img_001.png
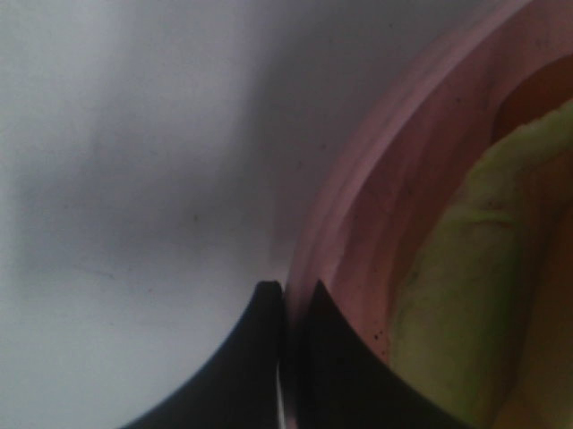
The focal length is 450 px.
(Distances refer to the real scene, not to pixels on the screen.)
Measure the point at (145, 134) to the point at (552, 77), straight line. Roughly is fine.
approximately 110 mm

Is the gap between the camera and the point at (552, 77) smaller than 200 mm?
yes

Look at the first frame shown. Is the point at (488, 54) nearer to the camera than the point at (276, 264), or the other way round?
the point at (488, 54)

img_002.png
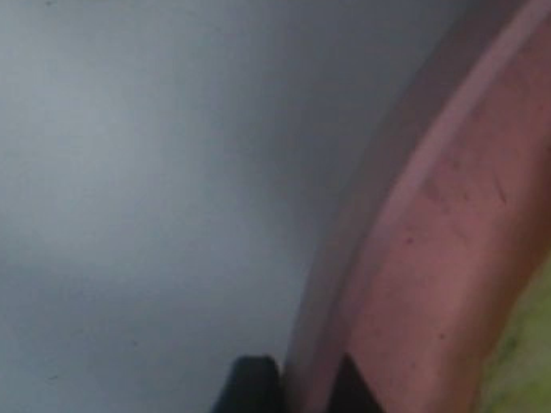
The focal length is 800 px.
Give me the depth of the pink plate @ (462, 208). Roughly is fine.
approximately 121 mm

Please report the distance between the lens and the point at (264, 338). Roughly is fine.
approximately 237 mm

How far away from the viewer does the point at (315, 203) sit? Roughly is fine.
approximately 228 mm

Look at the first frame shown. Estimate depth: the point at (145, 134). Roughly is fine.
approximately 122 mm

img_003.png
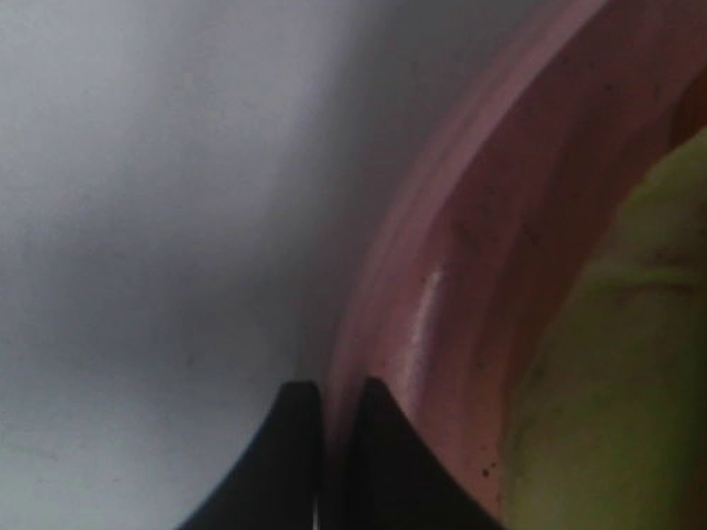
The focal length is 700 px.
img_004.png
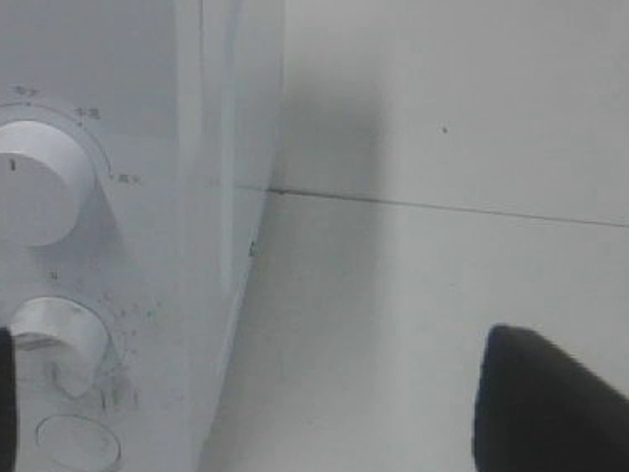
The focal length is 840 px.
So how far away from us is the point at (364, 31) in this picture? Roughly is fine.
approximately 773 mm

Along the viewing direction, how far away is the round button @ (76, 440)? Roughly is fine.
approximately 348 mm

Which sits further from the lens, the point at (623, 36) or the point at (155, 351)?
the point at (623, 36)

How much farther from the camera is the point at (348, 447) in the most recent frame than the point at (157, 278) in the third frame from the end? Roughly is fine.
195 mm

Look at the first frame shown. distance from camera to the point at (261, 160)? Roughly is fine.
approximately 135 mm

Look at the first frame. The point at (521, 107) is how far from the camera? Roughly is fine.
approximately 121 mm

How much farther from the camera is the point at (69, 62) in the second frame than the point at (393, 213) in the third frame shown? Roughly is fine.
67 mm

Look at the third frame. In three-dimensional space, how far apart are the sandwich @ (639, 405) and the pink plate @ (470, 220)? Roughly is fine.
approximately 42 mm

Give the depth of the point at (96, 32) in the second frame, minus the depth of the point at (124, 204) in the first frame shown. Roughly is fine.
66 mm

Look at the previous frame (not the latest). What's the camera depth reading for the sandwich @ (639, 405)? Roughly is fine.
approximately 122 mm

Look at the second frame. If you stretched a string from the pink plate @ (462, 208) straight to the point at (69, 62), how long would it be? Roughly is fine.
approximately 111 mm

